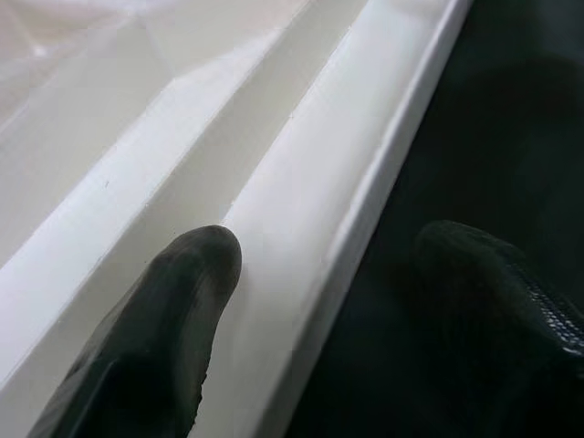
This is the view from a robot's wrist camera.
farther from camera (the surface at (547,30) vs the surface at (388,198)): the surface at (547,30)
front-most of the surface at (260,284), the surface at (15,258): the surface at (260,284)
lens-to-surface at (248,288) distance: 11.1 cm
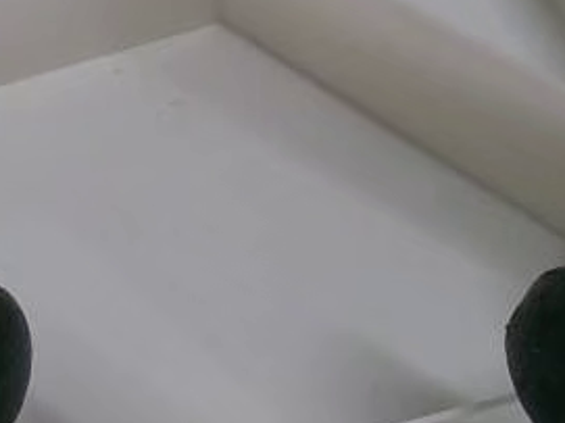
farther from camera (the surface at (303,388) vs the surface at (236,61)): the surface at (236,61)
lens-to-surface at (445,73) distance: 14.3 cm
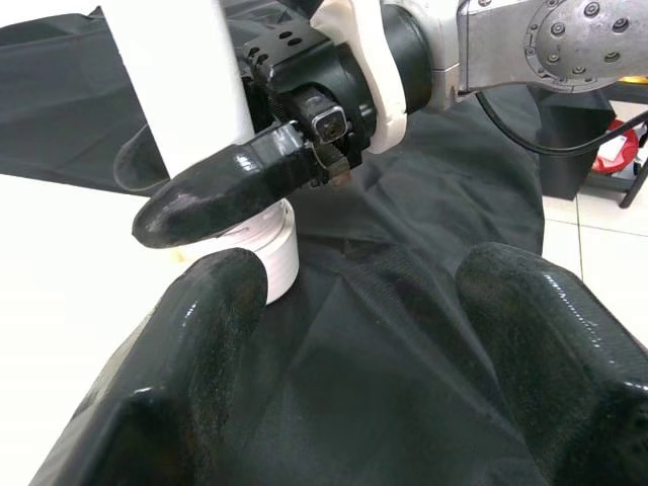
farther from camera (the surface at (106,94) vs the surface at (484,263)): the surface at (106,94)
lens-to-surface at (495,317) distance: 8.3 cm
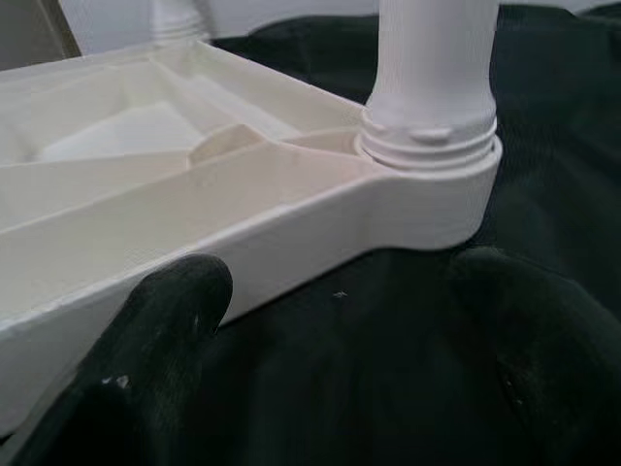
farther from camera (the surface at (583,350) vs the surface at (479,261)): the surface at (479,261)
lens-to-surface at (412,156) distance: 12.9 cm
